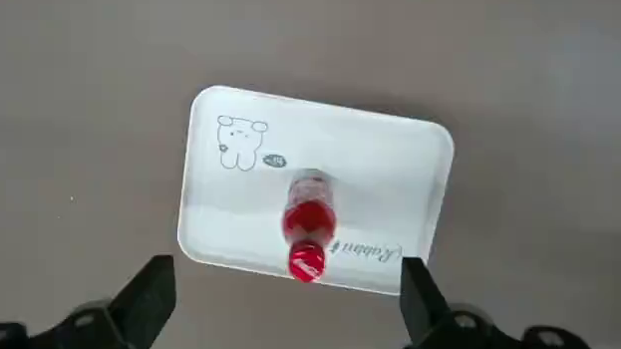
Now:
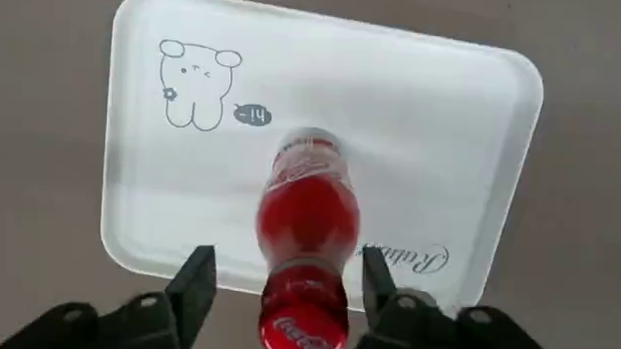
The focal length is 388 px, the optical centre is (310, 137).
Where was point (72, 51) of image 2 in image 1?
[164, 123]
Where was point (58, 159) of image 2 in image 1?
[152, 188]
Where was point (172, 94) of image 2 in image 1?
[225, 148]
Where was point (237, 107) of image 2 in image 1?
[265, 156]
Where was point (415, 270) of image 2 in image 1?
[380, 260]
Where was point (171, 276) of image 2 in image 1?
[221, 264]
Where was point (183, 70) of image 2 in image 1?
[232, 133]
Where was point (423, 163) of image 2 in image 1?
[381, 190]
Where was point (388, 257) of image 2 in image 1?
[363, 251]
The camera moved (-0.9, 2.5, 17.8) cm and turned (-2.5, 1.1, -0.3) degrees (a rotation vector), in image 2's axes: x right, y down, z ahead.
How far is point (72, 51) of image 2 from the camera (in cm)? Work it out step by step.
Same point in image 1: (164, 123)
Lens distortion: small
Corrected for the turn = (164, 123) rotated by (2.5, -1.1, 0.3) degrees = (155, 105)
Parallax in x = 155 - 72 = 83 px
Pixels from centre = 155 - 310 = -155 px
Depth = (focal length * move right - pixels from centre * move ahead) / parallax = (388 * (-0.9) - (-155) * 17.8) / 83 = (-349.2 - (-2759)) / 83 = 2409.8 / 83 = 29.0 cm
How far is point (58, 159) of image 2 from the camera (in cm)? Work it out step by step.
Same point in image 1: (152, 188)
Lens distortion: small
Corrected for the turn = (152, 188) rotated by (2.5, -1.1, 0.3) degrees = (144, 170)
Parallax in x = 144 - 58 = 86 px
Pixels from centre = 144 - 310 = -166 px
Depth = (focal length * move right - pixels from centre * move ahead) / parallax = (388 * (-0.9) - (-166) * 17.8) / 86 = (-349.2 - (-2954.8)) / 86 = 2605.6 / 86 = 30.3 cm
